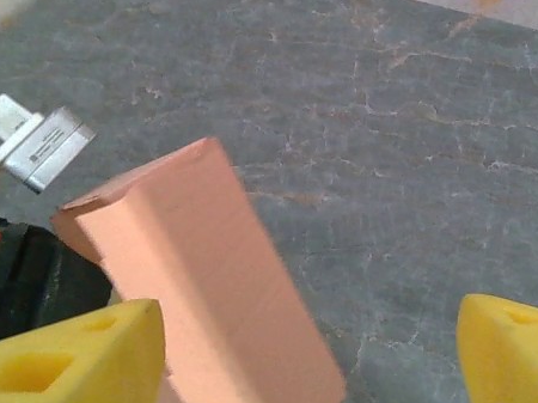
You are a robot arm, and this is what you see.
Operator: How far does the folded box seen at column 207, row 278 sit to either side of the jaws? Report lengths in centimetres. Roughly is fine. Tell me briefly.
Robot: About 3 cm left, I think.
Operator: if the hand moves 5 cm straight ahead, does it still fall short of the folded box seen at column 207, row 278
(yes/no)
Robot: No.
